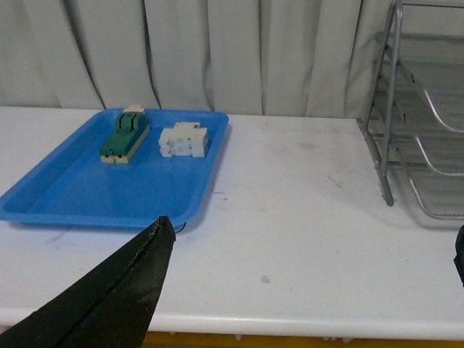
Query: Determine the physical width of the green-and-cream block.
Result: About 5.2cm.
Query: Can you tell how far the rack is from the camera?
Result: About 55.4cm.
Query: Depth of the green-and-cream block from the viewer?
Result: About 59.8cm.
